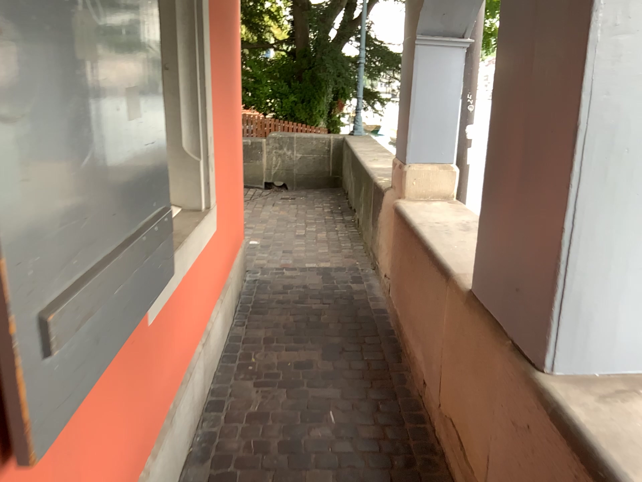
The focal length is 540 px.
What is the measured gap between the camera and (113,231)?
1.11m

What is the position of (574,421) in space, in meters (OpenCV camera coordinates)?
(0.54, 0.38, 1.12)

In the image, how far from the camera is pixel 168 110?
7.82ft

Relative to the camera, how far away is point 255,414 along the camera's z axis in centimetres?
231

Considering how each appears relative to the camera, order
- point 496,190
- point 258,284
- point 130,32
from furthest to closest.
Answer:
point 258,284 > point 496,190 > point 130,32

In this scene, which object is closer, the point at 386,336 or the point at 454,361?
the point at 454,361

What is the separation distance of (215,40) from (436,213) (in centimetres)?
147

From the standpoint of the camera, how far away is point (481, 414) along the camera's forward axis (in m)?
1.63

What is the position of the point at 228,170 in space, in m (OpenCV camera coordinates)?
(-0.48, -0.39, 2.95)

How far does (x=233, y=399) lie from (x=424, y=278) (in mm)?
1031

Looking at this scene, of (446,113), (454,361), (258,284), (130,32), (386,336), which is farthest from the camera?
(258,284)

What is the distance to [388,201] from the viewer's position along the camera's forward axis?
3734 millimetres

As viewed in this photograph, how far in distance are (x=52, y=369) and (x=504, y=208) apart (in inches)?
48.6

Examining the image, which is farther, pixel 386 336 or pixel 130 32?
pixel 386 336

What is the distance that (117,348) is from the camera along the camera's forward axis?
1.20 meters

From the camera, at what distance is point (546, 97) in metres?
1.29

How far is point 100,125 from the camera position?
1.04 meters

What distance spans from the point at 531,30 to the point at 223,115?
68.8 inches

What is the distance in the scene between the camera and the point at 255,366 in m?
2.69

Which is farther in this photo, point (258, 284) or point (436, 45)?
point (258, 284)

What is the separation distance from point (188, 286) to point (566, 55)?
1.51 m

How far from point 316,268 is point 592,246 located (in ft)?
9.90

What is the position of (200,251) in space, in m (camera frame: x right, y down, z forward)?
(-0.50, 0.04, 2.31)
